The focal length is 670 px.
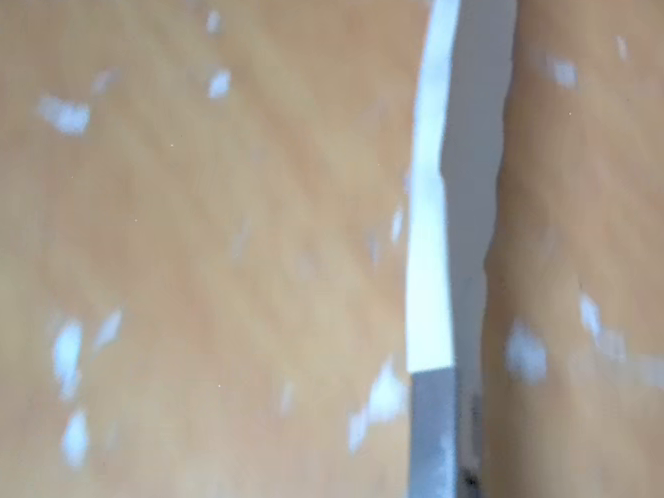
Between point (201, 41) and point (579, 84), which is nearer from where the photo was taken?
point (579, 84)

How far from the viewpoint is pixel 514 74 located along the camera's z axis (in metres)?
0.136

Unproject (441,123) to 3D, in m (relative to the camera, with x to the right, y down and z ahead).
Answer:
(0.018, -0.019, 0.112)

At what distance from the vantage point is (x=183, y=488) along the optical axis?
0.403 feet

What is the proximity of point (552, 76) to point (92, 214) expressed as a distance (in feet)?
0.303

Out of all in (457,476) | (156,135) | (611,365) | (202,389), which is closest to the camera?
(457,476)

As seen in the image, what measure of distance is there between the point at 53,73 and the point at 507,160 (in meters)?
0.097

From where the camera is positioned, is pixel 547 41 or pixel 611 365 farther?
pixel 547 41

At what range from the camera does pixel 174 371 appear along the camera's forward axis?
0.132 meters

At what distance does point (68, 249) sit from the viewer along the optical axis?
149mm

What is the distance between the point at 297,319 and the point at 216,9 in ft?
0.229

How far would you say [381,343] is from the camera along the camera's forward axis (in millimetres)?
122

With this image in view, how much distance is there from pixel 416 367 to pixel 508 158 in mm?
52

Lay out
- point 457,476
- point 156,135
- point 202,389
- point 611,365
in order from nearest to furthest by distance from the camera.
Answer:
point 457,476
point 611,365
point 202,389
point 156,135

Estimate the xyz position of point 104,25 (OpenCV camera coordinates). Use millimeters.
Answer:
(-43, -42, 170)

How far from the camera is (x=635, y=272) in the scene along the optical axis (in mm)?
111

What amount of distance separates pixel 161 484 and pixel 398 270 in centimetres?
5.2

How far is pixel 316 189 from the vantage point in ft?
0.455

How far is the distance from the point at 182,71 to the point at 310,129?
0.031 meters

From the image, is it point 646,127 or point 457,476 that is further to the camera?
point 646,127

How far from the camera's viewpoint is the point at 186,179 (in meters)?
0.148

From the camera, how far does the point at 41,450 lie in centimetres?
13.4

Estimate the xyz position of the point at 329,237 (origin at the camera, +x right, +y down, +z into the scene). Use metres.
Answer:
(0.001, -0.002, 0.134)
